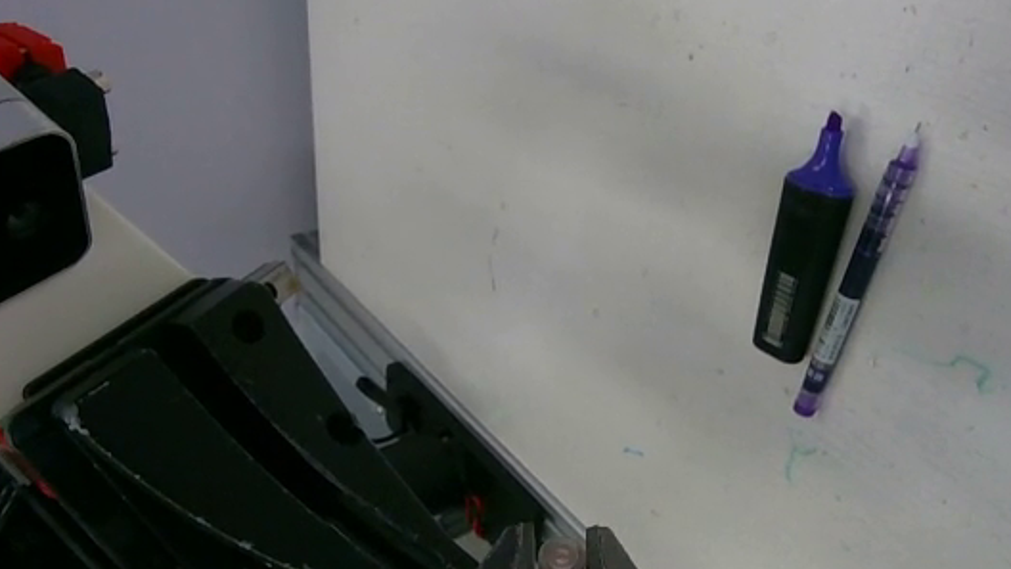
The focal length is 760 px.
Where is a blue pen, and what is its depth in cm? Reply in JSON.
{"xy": [900, 177], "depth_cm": 25.1}
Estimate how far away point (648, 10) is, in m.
0.317
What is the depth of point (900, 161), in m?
0.251
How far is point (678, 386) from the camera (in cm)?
37.4
